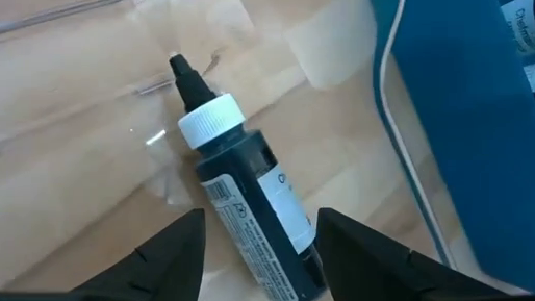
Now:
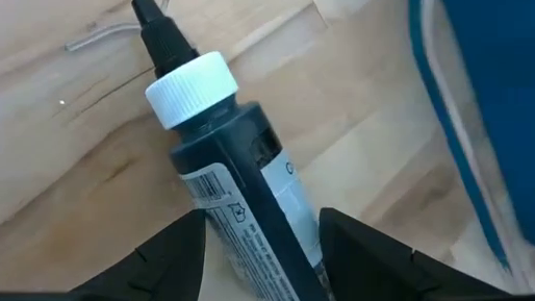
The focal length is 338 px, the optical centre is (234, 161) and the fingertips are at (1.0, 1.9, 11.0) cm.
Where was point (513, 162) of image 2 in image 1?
[465, 207]
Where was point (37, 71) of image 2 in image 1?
[113, 108]
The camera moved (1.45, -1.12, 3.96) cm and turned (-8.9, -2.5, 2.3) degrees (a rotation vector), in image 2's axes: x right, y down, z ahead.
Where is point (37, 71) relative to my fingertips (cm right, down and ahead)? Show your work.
Same point in image 1: (113, 108)
Lens distortion: small
Corrected for the turn = (113, 108) rotated by (8.9, 2.5, -2.3) degrees = (122, 58)
Parallax in x = 122 - 37 = 85 px
Pixels from centre = 122 - 234 = -112 px
Depth = (focal length * move right - pixels from centre * move ahead) / parallax = (338 * 1.45 - (-112) * 3.96) / 85 = (490.1 - (-443.52)) / 85 = 933.62 / 85 = 11.0 cm
Right of the camera = (x - centre x) * depth / focal length = (37 - 234) * 11.0 / 338 = -6.4 cm
Down from the camera = (y - centre y) * depth / focal length = (71 - 161) * 11.0 / 338 = -2.9 cm
From the fingertips = (right, down, depth) - fingertips = (-6.4, -2.9, 11.0) - (1.0, 1.9, 11.0) = (-7.4, -4.8, 0.0) cm
Between the fingers? no
